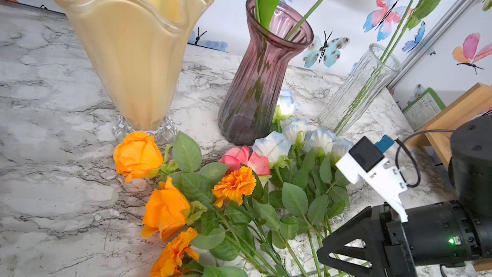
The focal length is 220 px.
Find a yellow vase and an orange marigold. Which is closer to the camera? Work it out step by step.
Yellow vase: at (133, 14), depth ≈ 17.9 cm
Orange marigold: at (237, 185), depth ≈ 30.0 cm
Depths: 17.9 < 30.0
Closer: yellow vase
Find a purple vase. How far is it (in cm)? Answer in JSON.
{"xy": [247, 108], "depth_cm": 36.5}
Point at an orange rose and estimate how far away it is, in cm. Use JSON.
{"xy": [137, 155], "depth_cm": 29.5}
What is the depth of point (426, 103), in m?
0.769
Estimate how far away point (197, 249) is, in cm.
30.9
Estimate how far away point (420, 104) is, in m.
0.786
